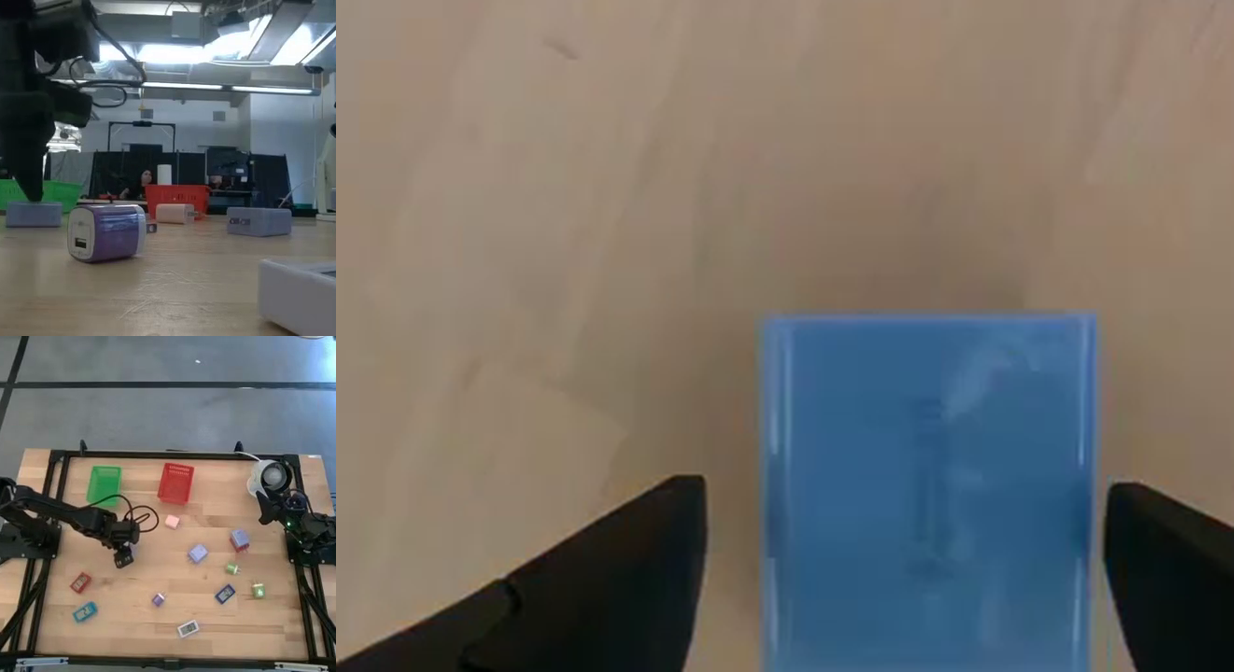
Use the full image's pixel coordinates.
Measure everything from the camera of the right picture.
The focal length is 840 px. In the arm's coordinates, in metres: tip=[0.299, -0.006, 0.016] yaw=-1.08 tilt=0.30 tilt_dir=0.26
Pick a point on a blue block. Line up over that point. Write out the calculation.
Blue block: at (934, 517)
Where the gripper would land: (901, 516)
Gap right in the picture ≈ 0.004 m
Gap up in the picture ≈ 0.000 m
Picture right, in the arm's axes = (cos(yaw), sin(yaw)) = (cos(-1.08), sin(-1.08)) = (0.471, -0.882)
Picture up, in the arm's axes = (-sin(yaw), cos(yaw)) = (0.882, 0.471)
Move = gap right × picture right + gap up × picture up = 0.004 × (0.471, -0.882) + 0.000 × (0.882, 0.471) = (0.002, -0.004) m
Target = tip + move = (0.299, -0.006) + (0.002, -0.004) = (0.301, -0.010) m
Distance to move = √(0.002² + (-0.004)²) = 0.004 m
Lined up already (within 0.02 m)? 0.004 < 0.02, so yes
